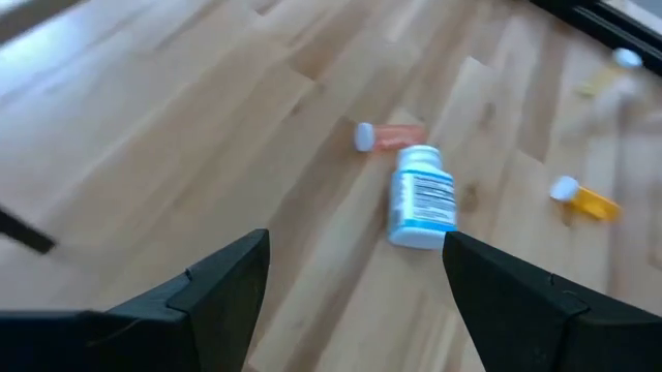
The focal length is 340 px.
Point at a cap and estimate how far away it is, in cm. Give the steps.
Position in the image: (364, 133)
Edges: (365, 122), (365, 151)
Apparent size = 151 - 122 = 29 px
Physical size ≈ 2.7 cm
Depth = focal length * physical size / apparent size = 340 * 2.7 / 29 = 31.7 cm
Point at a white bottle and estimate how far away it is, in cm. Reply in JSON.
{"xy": [421, 211], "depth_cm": 26.5}
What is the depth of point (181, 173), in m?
0.27
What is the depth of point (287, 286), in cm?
25.2
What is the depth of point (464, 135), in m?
0.36
